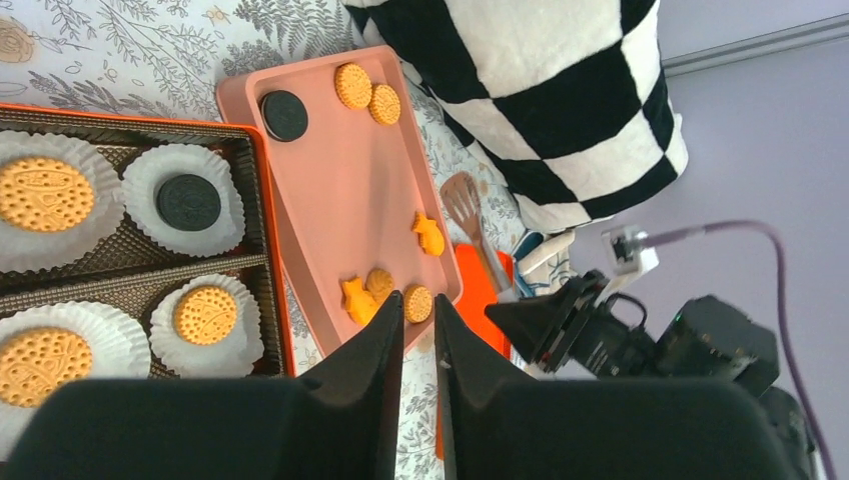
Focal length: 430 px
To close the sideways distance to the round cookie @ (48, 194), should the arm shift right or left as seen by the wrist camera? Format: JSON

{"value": "left"}

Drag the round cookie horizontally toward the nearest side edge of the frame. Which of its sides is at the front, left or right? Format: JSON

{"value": "left"}

